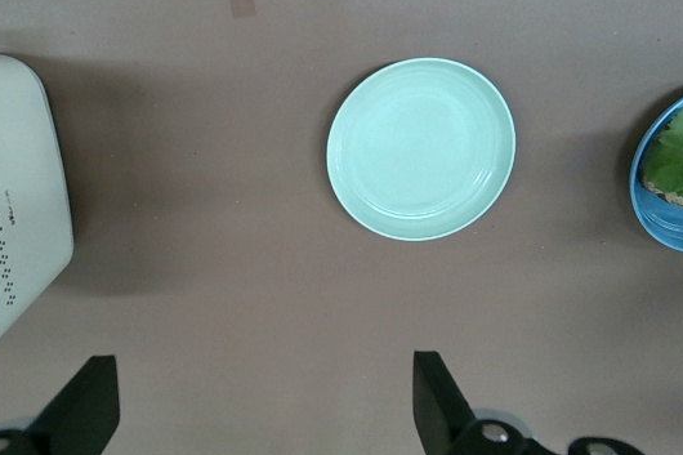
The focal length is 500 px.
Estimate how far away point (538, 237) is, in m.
0.58
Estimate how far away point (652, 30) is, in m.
0.51
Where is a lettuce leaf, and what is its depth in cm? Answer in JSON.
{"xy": [675, 160], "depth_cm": 52.7}
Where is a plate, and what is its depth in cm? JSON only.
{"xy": [420, 138], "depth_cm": 53.8}
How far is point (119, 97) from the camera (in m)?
0.53
